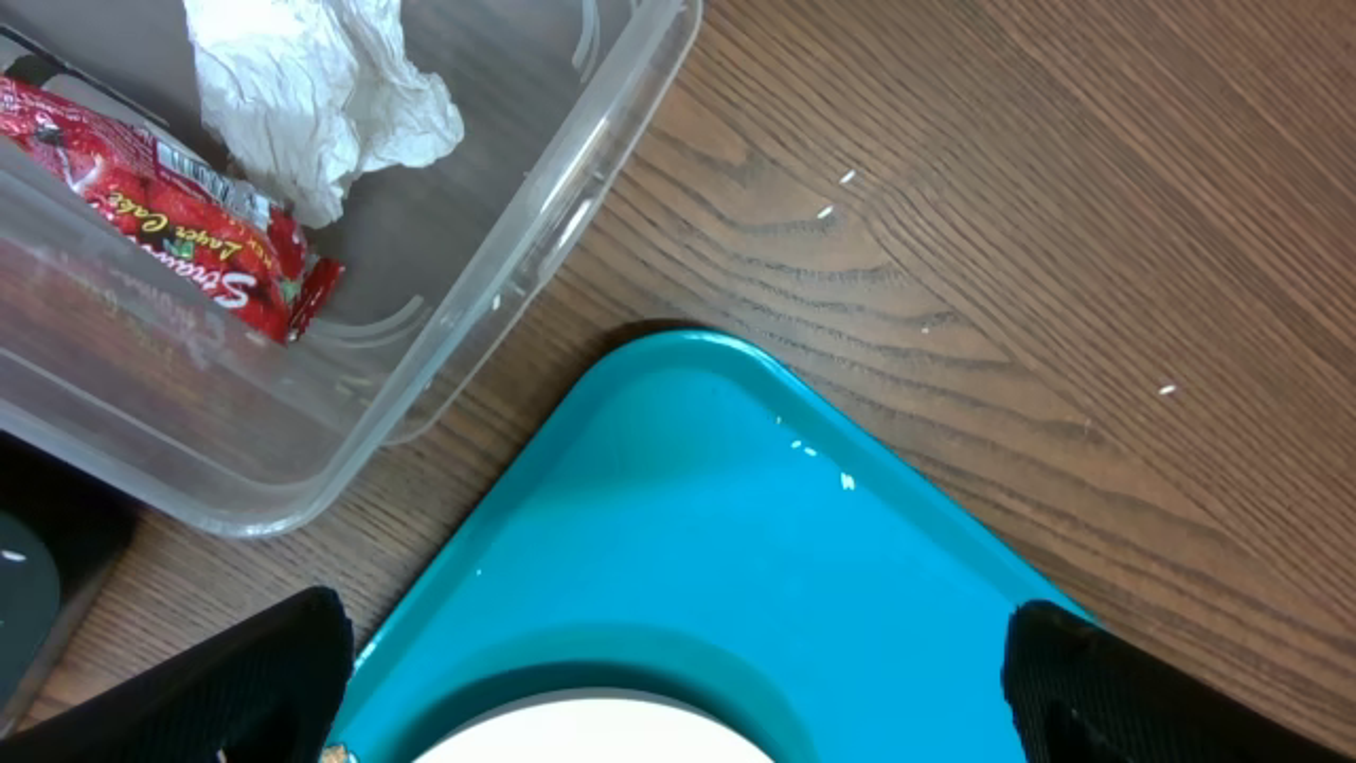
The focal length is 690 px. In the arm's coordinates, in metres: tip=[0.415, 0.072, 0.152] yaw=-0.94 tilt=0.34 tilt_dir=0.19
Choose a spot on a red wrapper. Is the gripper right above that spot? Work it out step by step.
Red wrapper: at (195, 215)
Where the gripper would land: (611, 415)
Error right in the picture ~ -0.117 m
Error up in the picture ~ 0.065 m
Picture right, in the arm's axes = (cos(yaw), sin(yaw)) = (cos(-0.94), sin(-0.94)) = (0.590, -0.808)
Picture up, in the arm's axes = (-sin(yaw), cos(yaw)) = (0.808, 0.590)
Move = error right * picture right + error up * picture up = -0.117 * (0.590, -0.808) + 0.065 * (0.808, 0.590) = (-0.017, 0.133) m
New position = tip + move = (0.415, 0.072) + (-0.017, 0.133) = (0.398, 0.205) m
Length of the move = sqrt((-0.017)**2 + 0.133**2) = 0.134 m
Lined up (within 0.02 m)? 0.134 >= 0.02, so no
